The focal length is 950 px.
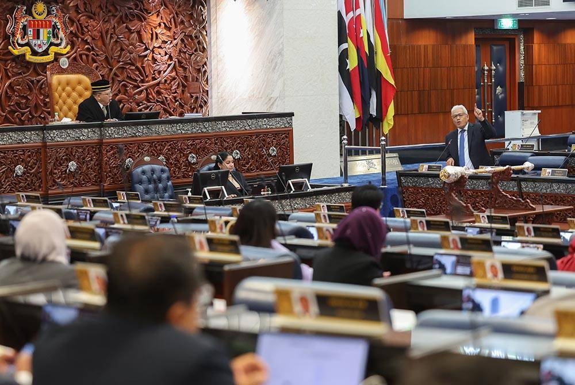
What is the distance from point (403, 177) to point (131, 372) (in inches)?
350

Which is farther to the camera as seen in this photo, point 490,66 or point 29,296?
point 490,66

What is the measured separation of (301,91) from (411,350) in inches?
486

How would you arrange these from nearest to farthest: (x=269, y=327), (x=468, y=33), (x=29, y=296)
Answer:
(x=269, y=327) < (x=29, y=296) < (x=468, y=33)

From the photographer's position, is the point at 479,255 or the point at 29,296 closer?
the point at 29,296

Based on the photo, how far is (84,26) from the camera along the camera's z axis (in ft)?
41.5

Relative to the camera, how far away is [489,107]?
19250 millimetres

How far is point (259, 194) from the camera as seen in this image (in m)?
10.5

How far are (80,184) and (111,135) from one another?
656mm

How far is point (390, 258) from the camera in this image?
440 cm

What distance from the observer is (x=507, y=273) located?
3.03m

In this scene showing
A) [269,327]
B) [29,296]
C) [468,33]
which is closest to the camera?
[269,327]

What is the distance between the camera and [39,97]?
12.3 m

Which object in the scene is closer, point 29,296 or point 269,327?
point 269,327

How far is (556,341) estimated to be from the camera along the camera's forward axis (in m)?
1.94

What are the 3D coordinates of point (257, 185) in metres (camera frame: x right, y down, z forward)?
(-0.35, -0.08, 11.33)

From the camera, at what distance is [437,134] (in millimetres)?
18125

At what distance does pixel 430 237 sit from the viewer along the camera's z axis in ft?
15.6

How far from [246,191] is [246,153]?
7.97 ft

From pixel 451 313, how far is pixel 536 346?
30 cm

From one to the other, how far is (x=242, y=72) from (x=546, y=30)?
28.0 feet

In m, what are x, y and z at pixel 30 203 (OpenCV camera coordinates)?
(-2.00, 0.08, 7.43)

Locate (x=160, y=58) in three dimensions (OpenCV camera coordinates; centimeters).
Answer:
(-180, -189, 1351)
